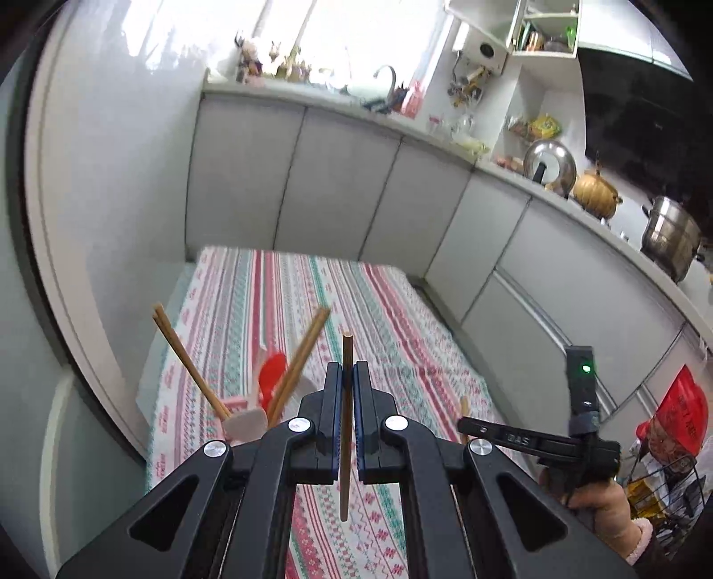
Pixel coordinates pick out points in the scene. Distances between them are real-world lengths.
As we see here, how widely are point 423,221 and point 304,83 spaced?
3.435ft

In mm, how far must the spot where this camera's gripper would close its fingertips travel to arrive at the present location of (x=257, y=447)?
65

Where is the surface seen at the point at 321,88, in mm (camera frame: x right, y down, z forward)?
(-154, -1228, 1231)

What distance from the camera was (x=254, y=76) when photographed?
40.76 inches

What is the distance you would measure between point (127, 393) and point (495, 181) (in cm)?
138.1

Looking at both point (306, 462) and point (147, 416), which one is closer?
point (306, 462)

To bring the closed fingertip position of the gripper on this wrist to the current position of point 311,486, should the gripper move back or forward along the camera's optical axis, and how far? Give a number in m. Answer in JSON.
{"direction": "forward", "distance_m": 0.163}

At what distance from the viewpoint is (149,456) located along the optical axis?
23.7 cm

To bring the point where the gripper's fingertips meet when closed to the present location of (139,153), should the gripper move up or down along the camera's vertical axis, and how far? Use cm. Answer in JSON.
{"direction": "up", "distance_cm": 37.6}

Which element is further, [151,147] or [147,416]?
[147,416]

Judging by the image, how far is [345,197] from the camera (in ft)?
3.58

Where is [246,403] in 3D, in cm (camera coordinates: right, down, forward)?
(-10.9, 11.0, 26.5)

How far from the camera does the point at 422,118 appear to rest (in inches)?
54.99

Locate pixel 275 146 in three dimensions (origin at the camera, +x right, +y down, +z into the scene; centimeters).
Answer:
(-27.6, -58.2, 88.7)

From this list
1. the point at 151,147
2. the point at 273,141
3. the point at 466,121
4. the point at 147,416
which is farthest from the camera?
the point at 466,121

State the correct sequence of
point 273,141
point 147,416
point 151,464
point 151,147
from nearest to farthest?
1. point 151,464
2. point 151,147
3. point 147,416
4. point 273,141

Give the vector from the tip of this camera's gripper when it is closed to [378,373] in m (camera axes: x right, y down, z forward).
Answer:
(0.056, 0.099, 0.361)

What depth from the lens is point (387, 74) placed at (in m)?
1.04

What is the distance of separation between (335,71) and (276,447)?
1.78 metres

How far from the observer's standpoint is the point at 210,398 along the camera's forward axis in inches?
8.88

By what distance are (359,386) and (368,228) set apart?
116.8 cm

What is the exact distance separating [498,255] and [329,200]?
2.421ft

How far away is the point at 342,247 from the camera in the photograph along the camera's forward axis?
1240 millimetres

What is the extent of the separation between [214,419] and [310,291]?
1.261 ft

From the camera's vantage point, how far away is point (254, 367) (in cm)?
42.2

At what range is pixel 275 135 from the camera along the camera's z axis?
861 mm

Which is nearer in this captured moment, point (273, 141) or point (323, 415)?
point (323, 415)
